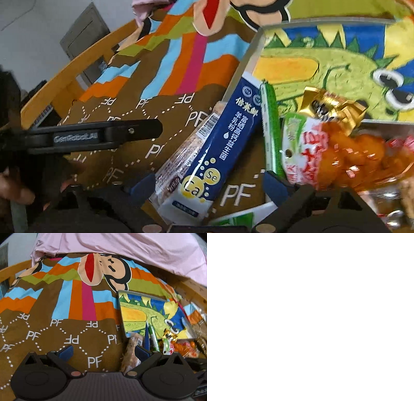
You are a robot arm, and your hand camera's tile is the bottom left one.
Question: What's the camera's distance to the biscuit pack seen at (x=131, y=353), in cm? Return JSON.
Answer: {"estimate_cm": 18.3}

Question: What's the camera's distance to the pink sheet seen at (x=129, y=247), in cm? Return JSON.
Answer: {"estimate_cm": 45.7}

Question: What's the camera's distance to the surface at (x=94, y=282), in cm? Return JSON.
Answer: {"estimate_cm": 37.2}

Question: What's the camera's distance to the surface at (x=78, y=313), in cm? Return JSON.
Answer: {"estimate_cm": 27.6}

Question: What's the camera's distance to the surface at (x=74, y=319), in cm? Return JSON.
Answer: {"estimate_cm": 25.6}

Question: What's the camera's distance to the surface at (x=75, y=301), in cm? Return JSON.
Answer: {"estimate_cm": 30.2}

